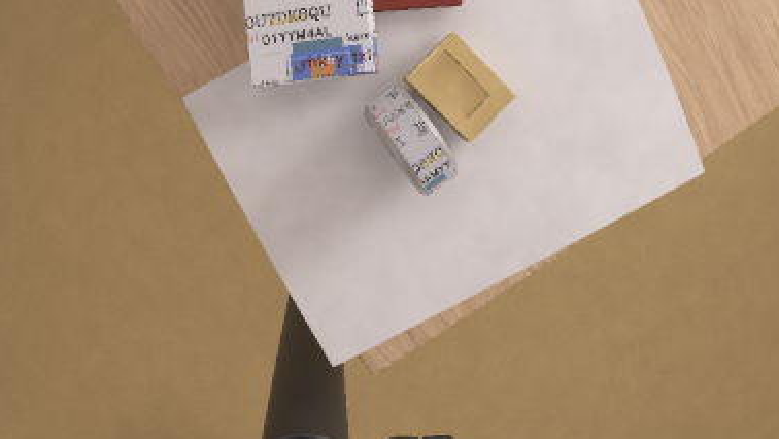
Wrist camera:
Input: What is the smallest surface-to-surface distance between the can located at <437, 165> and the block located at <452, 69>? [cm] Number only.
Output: 1
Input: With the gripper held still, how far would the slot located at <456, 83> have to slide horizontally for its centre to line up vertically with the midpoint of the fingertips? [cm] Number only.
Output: 12
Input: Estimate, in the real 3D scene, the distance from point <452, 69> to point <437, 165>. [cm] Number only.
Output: 10
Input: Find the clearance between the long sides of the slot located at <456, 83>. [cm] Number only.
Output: 3
